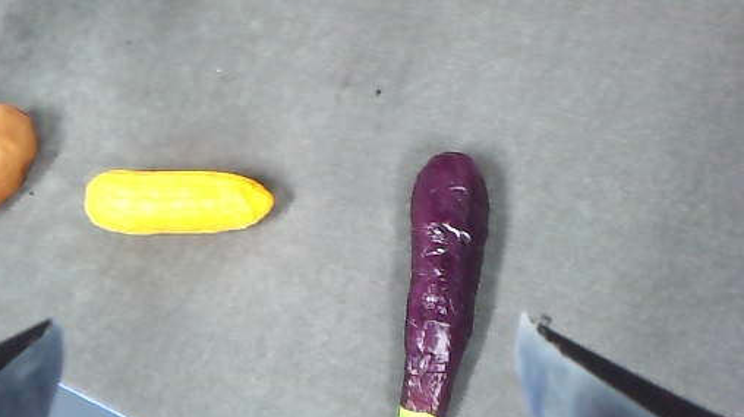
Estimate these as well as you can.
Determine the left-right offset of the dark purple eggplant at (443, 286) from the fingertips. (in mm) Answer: 76 mm right.
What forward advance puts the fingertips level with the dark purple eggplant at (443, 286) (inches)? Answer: 7.6 in.
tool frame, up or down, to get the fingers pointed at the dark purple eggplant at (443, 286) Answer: Down.
